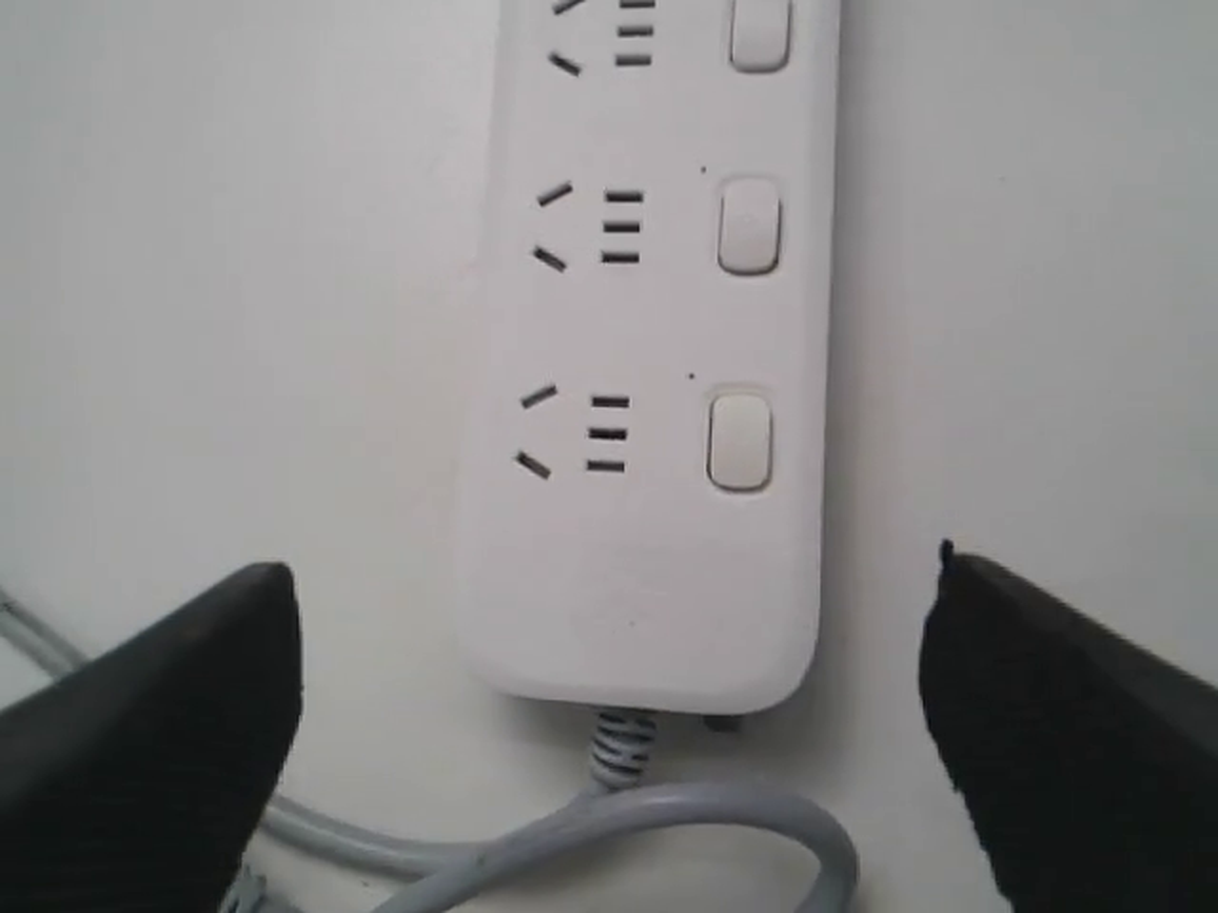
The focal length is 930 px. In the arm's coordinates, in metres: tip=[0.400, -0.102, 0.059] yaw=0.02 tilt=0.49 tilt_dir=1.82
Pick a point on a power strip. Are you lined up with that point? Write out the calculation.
Power strip: at (640, 533)
Spot straight below the gripper: (649, 622)
Gap right in the picture ≈ -0.003 m
Gap up in the picture ≈ 0.016 m
Picture right, in the arm's axes = (cos(yaw), sin(yaw)) = (cos(0.02), sin(0.02)) = (1.000, 0.020)
Picture up, in the arm's axes = (-sin(yaw), cos(yaw)) = (-0.020, 1.000)
Move = gap right × picture right + gap up × picture up = -0.003 × (1.000, 0.020) + 0.016 × (-0.020, 1.000) = (-0.003, 0.016) m
New position = tip + move = (0.400, -0.102) + (-0.003, 0.016) = (0.397, -0.086) m
Distance to move = √((-0.003)² + 0.016²) = 0.016 m
Lined up (within 0.02 m)? 0.016 < 0.02, so yes
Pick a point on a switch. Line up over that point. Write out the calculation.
Switch: at (743, 423)
Spot straight below the gripper: (649, 622)
Gap right in the picture ≈ 0.017 m
Gap up in the picture ≈ 0.037 m
Picture right, in the arm's axes = (cos(yaw), sin(yaw)) = (cos(0.02), sin(0.02)) = (1.000, 0.020)
Picture up, in the arm's axes = (-sin(yaw), cos(yaw)) = (-0.020, 1.000)
Move = gap right × picture right + gap up × picture up = 0.017 × (1.000, 0.020) + 0.037 × (-0.020, 1.000) = (0.016, 0.037) m
New position = tip + move = (0.400, -0.102) + (0.016, 0.037) = (0.416, -0.065) m
Distance to move = √(0.016² + 0.037²) = 0.040 m
Lined up before the move (within 0.02 m)? 0.040 ≥ 0.02, so no
